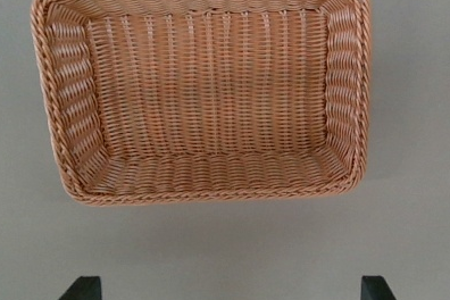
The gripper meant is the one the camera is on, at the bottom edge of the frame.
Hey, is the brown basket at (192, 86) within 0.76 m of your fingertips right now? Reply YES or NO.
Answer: YES
